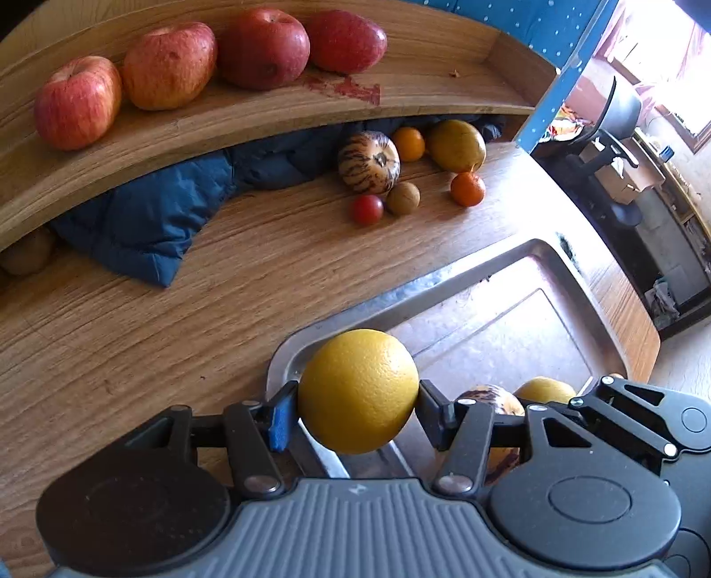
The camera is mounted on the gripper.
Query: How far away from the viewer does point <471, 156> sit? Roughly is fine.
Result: 28 cm
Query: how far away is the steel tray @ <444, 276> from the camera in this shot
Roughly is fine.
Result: 23 cm
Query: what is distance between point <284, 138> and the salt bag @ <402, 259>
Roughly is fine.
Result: no salt bag in this image
